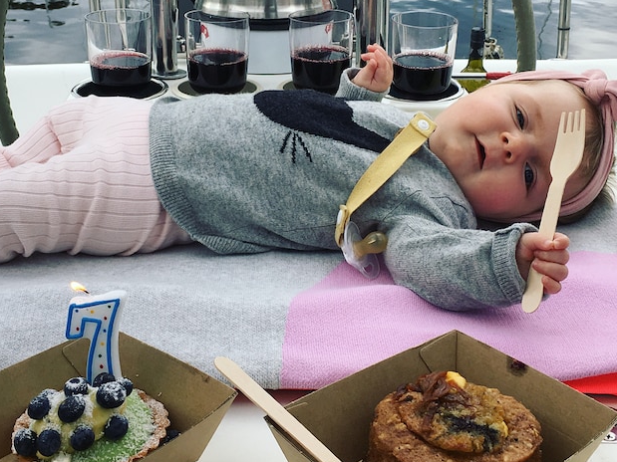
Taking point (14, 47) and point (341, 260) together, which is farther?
point (14, 47)

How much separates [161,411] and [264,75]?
994mm

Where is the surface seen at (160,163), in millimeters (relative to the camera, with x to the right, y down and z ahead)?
(-195, -89, 1158)

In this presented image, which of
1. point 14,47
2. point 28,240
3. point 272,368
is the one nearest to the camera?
point 272,368

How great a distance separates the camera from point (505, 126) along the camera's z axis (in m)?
1.16

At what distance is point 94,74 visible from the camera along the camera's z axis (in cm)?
149

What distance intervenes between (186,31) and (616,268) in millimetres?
819

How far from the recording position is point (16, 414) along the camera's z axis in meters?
0.76

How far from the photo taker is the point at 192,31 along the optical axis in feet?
4.92

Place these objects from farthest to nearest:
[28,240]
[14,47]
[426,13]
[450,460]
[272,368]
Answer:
1. [14,47]
2. [426,13]
3. [28,240]
4. [272,368]
5. [450,460]

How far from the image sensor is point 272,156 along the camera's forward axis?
117 centimetres

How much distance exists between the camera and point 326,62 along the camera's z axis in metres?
1.44

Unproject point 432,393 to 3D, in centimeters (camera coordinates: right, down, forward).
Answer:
(10, 13, 70)

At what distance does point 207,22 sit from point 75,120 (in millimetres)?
305

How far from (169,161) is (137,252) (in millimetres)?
130

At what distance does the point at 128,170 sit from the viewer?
1142 millimetres

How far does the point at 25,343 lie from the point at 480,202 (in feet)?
2.08

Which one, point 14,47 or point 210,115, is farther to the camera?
point 14,47

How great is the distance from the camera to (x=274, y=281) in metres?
1.09

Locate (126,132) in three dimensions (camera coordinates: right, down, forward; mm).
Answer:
(-252, -136, 1208)

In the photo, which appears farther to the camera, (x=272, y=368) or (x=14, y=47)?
(x=14, y=47)

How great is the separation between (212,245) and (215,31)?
477 mm

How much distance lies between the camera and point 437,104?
4.78ft
